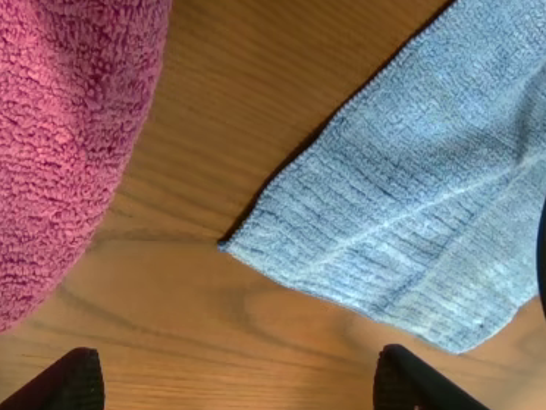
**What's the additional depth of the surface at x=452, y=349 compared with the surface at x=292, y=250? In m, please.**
0.154 m

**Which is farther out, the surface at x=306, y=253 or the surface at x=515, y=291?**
The surface at x=515, y=291

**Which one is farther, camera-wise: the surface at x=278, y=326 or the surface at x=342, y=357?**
The surface at x=342, y=357

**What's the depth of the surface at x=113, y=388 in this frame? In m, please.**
0.287 m

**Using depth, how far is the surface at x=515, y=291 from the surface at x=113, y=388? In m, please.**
0.322 m

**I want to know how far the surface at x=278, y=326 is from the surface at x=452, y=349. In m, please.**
0.195 m

